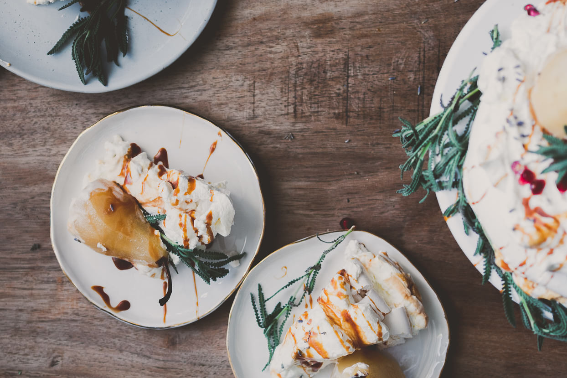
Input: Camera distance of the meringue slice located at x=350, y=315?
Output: 47.6 centimetres
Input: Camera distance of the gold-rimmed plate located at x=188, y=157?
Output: 52.3 centimetres
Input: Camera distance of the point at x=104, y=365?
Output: 55.6 centimetres
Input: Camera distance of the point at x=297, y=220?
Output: 53.2 centimetres
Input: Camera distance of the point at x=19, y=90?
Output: 54.5 centimetres
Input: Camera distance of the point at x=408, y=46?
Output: 51.5 centimetres
